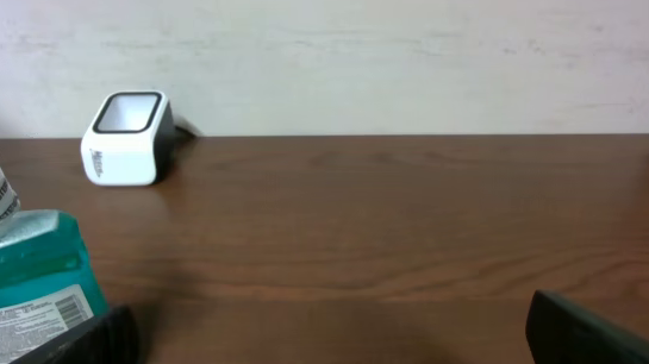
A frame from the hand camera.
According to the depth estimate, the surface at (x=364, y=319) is 295 millimetres from the camera.
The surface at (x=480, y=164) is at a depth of 515 millimetres.
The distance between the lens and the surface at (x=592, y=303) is 307 millimetres.
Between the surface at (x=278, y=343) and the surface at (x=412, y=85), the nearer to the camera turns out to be the surface at (x=278, y=343).
